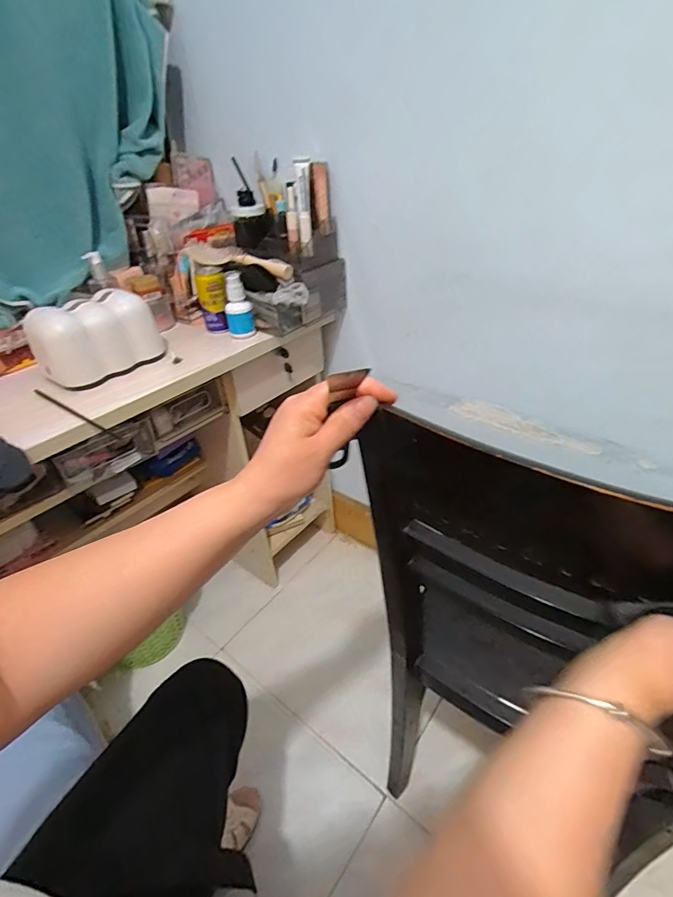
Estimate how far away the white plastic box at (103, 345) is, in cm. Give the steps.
Edges: (36, 360), (151, 311)
True size: about 20.7 cm
Apparent size = sqrt((151 - 36)^2 + (360 - 311)^2) = 125 px
Focal length: about 440 px
Depth = focal length * true size / apparent size = 440 * 20.7 / 125 = 72.9 cm
